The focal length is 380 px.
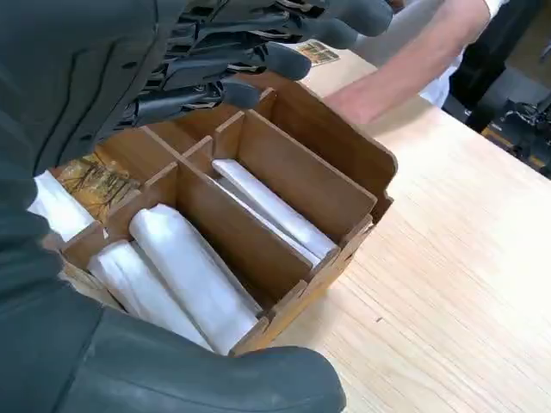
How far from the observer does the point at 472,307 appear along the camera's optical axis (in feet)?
1.099

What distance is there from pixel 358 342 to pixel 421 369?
54mm

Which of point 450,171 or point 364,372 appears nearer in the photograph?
point 364,372

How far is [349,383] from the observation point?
257 mm

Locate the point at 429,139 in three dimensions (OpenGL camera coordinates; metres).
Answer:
(0.220, 0.095, -0.519)

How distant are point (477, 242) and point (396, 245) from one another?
0.111 meters

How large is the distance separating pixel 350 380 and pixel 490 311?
173mm

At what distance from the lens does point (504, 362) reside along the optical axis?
0.998 ft

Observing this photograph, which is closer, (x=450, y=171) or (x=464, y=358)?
(x=464, y=358)

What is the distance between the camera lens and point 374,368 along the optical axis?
0.269m

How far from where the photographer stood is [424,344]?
295mm

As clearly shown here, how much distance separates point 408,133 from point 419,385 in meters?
0.351

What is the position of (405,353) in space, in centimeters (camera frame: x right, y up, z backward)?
(10.2, -11.5, -28.5)

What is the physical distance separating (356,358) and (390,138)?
31.6 centimetres

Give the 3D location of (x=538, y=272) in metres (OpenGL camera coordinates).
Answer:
(0.294, -0.074, -0.395)

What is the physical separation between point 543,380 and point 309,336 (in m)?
0.215

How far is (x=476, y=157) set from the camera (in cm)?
52.4

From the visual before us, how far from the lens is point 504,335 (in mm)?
324

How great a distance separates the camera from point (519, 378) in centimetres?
29.8

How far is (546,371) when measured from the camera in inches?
12.19
